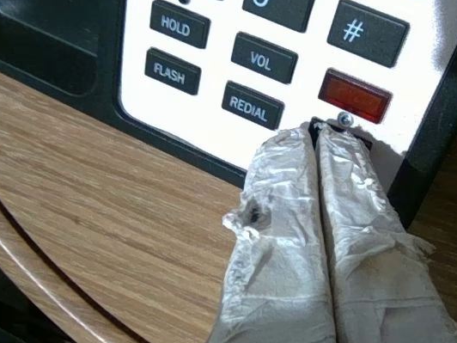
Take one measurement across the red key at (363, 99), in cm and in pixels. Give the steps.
Real size ≈ 1.4 cm
Opposite edges: (322, 82), (386, 109)
Size in pixels = √((386 - 322)² + (109 - 82)²) = 69 px
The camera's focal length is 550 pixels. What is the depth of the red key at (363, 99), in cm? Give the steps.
Distance = focal length · real size / size in pixels = 550 · 1.4 / 69 = 11.2 cm
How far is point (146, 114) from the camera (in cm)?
13.9
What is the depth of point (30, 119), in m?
0.191
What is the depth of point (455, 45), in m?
0.103
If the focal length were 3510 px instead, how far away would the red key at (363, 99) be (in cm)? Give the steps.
Distance = focal length · real size / size in pixels = 3510 · 1.4 / 69 = 71.2 cm
